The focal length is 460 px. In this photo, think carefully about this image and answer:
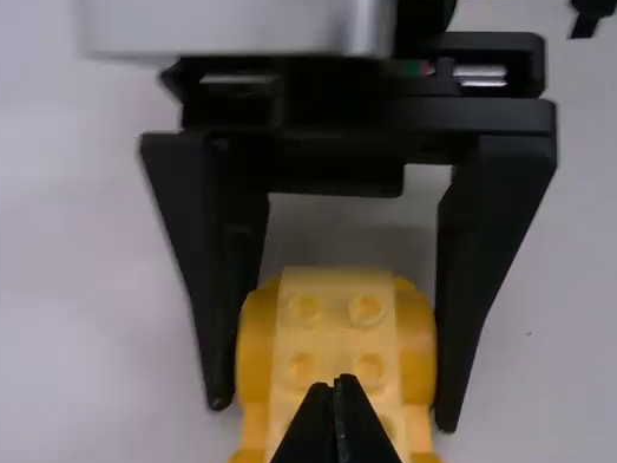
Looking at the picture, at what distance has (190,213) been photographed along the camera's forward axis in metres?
0.12

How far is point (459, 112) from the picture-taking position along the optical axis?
0.350 feet

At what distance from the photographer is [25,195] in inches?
8.20

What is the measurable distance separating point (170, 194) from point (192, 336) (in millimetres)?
66

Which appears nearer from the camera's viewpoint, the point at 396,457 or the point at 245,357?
the point at 396,457

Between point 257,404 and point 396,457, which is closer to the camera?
point 396,457

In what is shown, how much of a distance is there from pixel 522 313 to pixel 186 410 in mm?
120

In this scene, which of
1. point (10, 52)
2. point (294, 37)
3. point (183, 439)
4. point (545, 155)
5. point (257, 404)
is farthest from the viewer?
point (10, 52)

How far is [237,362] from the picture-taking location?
0.411ft

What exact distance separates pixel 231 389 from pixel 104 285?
0.07 m

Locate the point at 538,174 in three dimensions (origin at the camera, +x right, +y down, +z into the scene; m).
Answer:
(0.052, -0.013, 0.102)

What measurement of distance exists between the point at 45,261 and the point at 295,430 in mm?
156

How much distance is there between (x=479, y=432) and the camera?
13.9cm

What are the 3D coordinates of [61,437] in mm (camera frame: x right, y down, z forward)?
(-77, 64, 145)

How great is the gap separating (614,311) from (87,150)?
9.25 inches

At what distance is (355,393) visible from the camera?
8.2cm

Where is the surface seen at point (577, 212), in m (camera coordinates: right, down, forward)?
(0.114, -0.008, 0.189)

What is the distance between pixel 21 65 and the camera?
10.61 inches

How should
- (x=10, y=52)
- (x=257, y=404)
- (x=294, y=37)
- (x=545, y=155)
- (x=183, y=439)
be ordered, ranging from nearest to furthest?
(x=294, y=37), (x=545, y=155), (x=257, y=404), (x=183, y=439), (x=10, y=52)

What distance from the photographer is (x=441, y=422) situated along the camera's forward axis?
0.13 m

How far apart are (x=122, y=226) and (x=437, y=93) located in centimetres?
14.1

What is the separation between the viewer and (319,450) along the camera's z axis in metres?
0.06

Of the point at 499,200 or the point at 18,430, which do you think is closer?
the point at 499,200
